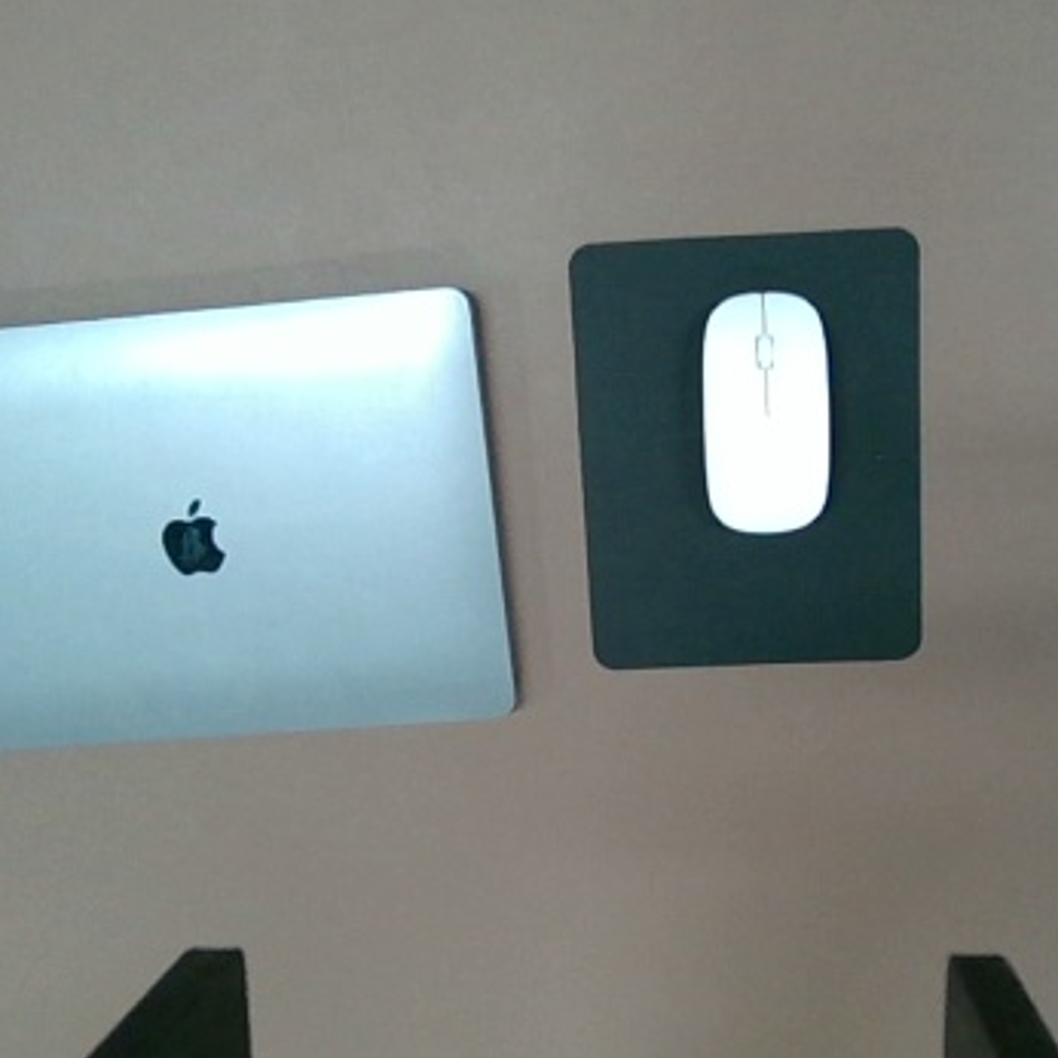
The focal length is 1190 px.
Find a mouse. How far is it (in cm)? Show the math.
Location: (762, 417)
Endpoints: (762, 291), (770, 532)
Apparent size = sqrt((770 - 762)^2 + (532 - 291)^2) = 241 px
Physical size: about 11.4 cm
Depth = focal length * physical size / apparent size = 1190 * 11.4 / 241 = 56.3 cm
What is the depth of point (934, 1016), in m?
0.638
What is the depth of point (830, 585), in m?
0.589
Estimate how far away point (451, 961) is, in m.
0.638
